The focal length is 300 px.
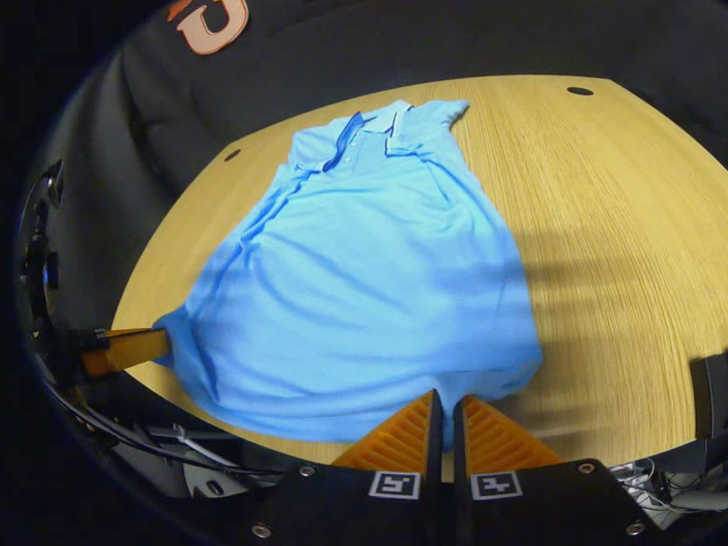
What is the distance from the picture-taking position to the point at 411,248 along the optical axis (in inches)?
9.20

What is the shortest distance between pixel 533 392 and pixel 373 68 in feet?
2.369

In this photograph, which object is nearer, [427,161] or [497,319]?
[497,319]

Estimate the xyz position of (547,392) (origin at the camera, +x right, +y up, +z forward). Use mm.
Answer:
(104, -84, 135)

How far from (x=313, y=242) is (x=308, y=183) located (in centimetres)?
12.0

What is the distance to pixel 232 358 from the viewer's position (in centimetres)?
24.0

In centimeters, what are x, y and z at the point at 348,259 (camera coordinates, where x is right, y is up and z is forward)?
(-1.4, 1.3, 25.3)

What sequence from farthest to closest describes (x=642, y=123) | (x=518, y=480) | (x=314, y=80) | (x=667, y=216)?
(x=314, y=80) → (x=642, y=123) → (x=667, y=216) → (x=518, y=480)

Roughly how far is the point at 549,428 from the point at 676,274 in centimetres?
16.6

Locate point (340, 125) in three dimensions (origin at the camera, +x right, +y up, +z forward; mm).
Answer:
(-56, 280, 441)

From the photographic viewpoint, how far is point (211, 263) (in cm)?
32.9

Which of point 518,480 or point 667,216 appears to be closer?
point 518,480

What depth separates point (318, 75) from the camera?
545mm

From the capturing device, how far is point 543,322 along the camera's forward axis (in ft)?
0.526

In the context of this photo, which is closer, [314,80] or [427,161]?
[427,161]

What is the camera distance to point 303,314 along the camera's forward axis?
23.6 cm

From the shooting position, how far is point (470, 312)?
0.182 metres

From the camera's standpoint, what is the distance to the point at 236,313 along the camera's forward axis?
27.0cm

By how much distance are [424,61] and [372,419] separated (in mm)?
708

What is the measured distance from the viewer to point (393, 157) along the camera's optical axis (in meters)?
0.328

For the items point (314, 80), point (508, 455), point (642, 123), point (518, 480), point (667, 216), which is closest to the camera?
point (518, 480)

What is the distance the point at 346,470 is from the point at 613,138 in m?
0.433

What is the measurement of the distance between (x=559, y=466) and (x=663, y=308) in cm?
16.8
